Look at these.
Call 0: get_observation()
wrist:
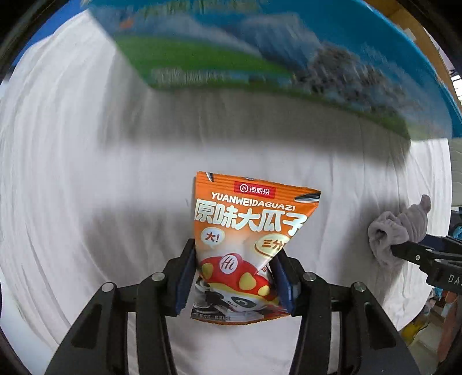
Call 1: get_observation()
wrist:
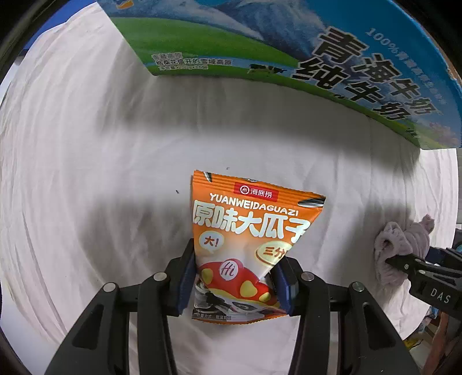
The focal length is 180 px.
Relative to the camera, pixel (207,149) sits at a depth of 0.138 m.
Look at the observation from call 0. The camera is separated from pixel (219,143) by 0.138 m.
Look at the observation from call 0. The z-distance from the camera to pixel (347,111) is 0.149 m.
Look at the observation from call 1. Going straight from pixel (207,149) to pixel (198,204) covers 0.063 m.
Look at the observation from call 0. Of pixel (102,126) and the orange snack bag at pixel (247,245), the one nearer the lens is the orange snack bag at pixel (247,245).
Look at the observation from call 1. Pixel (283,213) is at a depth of 0.084 m.
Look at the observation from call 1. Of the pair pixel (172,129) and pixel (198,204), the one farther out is pixel (172,129).
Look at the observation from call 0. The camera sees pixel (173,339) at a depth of 0.143 m.
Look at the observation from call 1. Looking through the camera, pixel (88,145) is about 0.133 m away.
